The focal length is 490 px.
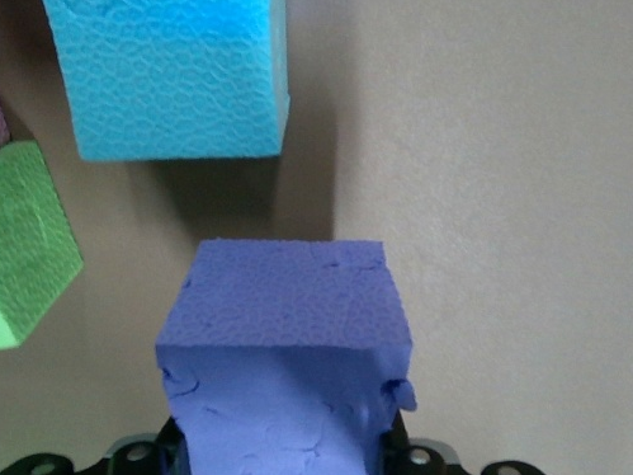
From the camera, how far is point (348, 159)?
20.2 centimetres

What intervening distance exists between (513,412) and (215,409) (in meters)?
0.20

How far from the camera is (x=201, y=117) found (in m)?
0.14

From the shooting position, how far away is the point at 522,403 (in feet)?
0.84

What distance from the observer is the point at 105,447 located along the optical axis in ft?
0.90

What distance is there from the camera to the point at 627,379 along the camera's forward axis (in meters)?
0.25

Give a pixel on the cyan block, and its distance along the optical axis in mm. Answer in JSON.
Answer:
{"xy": [166, 40], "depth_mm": 127}

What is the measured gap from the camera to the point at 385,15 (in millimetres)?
179

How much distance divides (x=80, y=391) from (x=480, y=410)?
212mm

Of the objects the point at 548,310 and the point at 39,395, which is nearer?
the point at 548,310

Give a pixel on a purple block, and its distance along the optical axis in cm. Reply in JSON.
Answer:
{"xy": [283, 363], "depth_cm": 11.3}

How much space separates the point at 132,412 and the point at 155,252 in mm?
100

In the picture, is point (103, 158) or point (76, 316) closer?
point (103, 158)

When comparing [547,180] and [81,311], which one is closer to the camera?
[547,180]

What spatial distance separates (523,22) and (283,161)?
104mm

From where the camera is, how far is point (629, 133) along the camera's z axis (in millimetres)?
196

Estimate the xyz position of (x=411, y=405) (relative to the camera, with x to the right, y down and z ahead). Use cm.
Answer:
(2.4, 4.2, 12.1)

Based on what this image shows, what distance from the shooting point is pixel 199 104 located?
0.440ft

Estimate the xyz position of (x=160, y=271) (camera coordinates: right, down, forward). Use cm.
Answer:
(-7.1, 1.5, 22.5)
